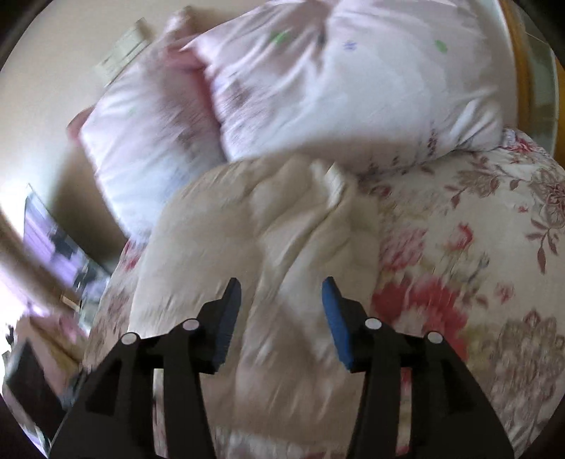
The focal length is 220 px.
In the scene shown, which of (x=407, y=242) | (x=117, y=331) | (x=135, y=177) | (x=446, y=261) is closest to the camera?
(x=446, y=261)

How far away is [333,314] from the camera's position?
9.3 centimetres

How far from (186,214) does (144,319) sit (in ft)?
0.333

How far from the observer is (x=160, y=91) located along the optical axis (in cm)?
26.8

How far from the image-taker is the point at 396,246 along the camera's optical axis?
0.618ft

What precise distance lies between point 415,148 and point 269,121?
0.205 m

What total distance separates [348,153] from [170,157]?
0.288 m

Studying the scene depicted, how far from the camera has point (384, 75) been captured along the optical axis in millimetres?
188

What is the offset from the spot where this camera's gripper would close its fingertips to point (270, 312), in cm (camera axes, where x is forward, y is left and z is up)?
(-0.4, 0.7, -1.3)

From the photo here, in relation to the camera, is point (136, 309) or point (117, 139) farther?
point (117, 139)

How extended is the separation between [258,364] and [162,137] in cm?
36.6

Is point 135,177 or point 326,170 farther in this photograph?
point 135,177

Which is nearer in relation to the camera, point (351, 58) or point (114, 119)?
point (351, 58)

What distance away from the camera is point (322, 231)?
0.458 ft

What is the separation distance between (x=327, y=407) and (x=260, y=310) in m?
0.073

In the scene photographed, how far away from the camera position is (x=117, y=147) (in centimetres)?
32.8

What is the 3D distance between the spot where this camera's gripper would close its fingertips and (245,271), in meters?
0.029

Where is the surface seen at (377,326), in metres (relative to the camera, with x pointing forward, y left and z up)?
(0.073, -0.037, -0.037)

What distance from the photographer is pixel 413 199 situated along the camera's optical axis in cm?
21.9

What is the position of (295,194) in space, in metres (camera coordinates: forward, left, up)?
(0.161, -0.011, 0.027)

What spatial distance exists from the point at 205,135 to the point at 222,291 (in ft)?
0.930

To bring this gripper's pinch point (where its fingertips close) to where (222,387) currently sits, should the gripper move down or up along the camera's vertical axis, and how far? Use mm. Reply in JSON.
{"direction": "down", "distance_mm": 59}

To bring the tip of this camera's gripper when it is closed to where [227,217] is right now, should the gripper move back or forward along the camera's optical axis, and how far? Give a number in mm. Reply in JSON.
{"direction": "forward", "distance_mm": 37}

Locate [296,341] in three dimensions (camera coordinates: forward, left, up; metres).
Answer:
(0.113, -0.009, -0.063)

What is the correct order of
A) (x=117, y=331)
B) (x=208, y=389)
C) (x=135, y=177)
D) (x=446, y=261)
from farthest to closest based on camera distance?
(x=135, y=177)
(x=117, y=331)
(x=446, y=261)
(x=208, y=389)

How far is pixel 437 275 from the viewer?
0.496 feet

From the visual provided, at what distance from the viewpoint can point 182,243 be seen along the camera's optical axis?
0.170m
